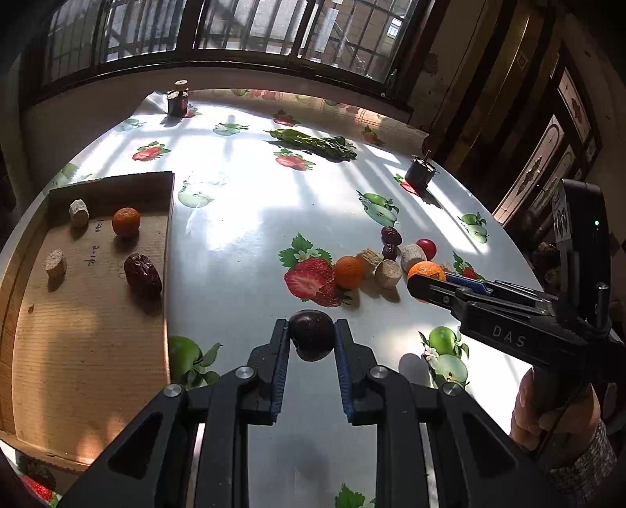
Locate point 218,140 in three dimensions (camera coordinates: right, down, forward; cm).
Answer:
(-18.0, -23.9, 39.8)

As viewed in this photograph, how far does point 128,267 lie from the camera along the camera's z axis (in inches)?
6.27

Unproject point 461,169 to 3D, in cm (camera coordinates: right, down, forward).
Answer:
(90.3, -57.2, 117.1)

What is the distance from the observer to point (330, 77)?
1.06 meters

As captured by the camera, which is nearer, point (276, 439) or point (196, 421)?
point (196, 421)

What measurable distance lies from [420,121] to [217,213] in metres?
1.54

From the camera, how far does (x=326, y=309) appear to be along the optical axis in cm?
22.1

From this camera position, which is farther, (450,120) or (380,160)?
(450,120)

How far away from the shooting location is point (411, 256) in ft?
0.88

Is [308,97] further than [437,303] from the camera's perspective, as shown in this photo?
Yes

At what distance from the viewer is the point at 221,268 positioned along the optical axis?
21.8cm

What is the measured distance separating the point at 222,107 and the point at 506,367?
0.83 m

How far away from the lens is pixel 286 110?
0.58m

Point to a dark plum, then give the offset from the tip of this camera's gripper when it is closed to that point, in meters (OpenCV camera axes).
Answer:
(312, 335), offset (0.001, 0.000, -0.019)

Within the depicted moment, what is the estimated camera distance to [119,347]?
135mm

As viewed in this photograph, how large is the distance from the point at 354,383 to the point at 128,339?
17.4cm

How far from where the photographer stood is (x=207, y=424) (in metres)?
0.05

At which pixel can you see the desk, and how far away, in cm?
(243, 219), 26.9 cm

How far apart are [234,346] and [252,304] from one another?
42 millimetres
